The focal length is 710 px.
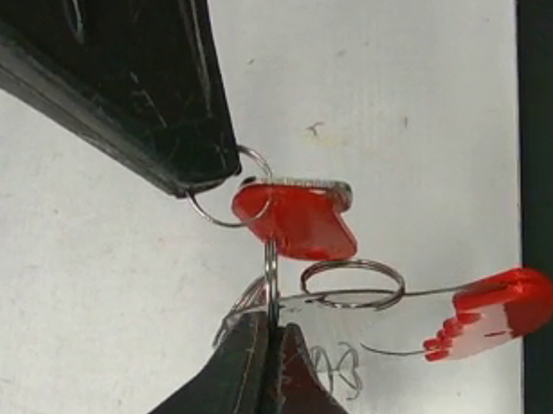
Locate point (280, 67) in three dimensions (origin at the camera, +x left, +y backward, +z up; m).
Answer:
(-0.002, -0.411, 0.079)

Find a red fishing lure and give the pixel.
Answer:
[296, 218]

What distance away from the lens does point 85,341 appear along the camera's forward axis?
1.299ft

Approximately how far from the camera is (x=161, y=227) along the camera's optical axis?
403mm

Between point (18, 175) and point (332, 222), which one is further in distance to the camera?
point (18, 175)

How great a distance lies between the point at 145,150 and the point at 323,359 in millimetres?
229

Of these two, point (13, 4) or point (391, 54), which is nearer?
point (13, 4)

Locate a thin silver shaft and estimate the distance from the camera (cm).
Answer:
(435, 292), 33.7 cm

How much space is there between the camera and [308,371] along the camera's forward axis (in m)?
0.111

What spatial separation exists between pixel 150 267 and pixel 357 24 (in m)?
0.179

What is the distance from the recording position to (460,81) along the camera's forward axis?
0.371m

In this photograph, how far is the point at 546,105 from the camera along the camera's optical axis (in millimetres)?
356

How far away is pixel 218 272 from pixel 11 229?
145 millimetres

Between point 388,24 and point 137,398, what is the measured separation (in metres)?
0.245

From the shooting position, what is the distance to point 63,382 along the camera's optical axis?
1.285 ft

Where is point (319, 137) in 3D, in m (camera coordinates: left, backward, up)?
(-0.024, -0.388, 0.037)

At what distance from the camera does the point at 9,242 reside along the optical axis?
43.6cm

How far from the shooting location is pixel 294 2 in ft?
1.386

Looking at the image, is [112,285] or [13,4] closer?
[13,4]

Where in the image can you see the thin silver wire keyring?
(353, 283)
